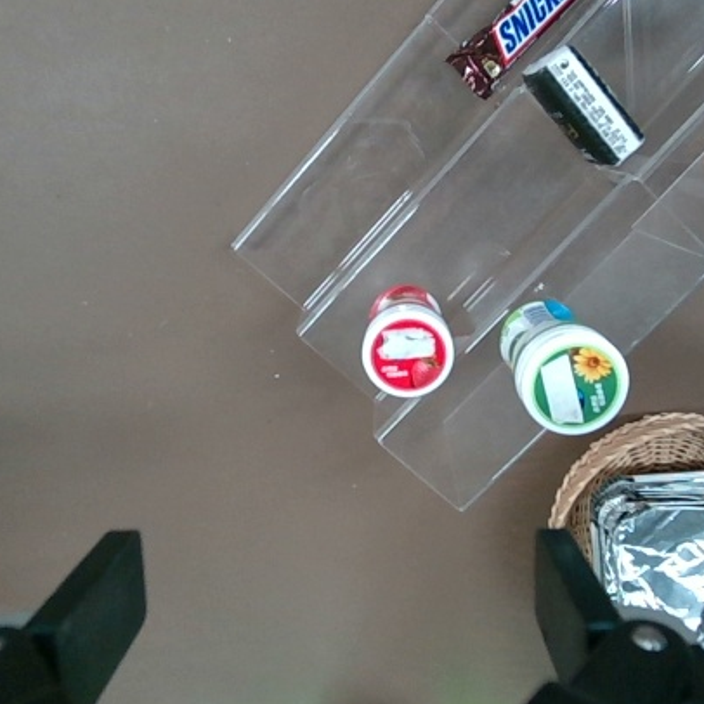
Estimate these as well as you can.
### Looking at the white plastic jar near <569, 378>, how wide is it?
0.052 metres

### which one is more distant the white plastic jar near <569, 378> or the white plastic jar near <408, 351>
the white plastic jar near <408, 351>

